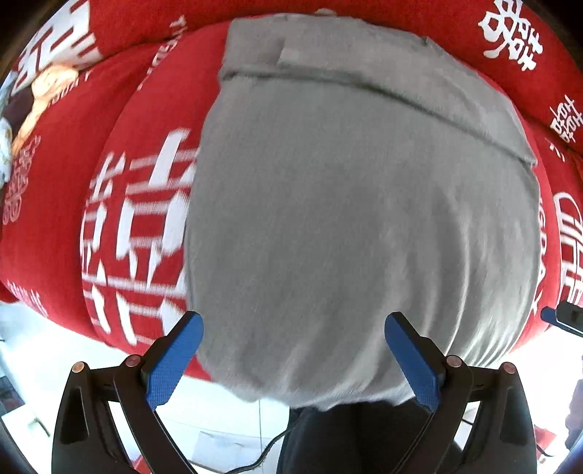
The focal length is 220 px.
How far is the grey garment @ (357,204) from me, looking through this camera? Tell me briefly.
Estimated at 15.4 cm.
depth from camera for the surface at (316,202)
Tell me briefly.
Maybe 15.4 cm.
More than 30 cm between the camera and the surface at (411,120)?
No.
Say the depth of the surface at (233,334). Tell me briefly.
15.0 cm from the camera.
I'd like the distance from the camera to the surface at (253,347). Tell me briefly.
15.0 cm.
